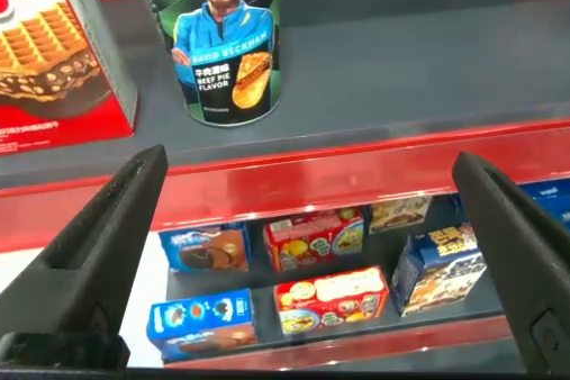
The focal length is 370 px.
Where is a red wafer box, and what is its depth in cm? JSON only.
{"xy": [332, 300], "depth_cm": 49.2}
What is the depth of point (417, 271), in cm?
45.6
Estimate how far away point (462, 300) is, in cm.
54.3
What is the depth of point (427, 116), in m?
0.22
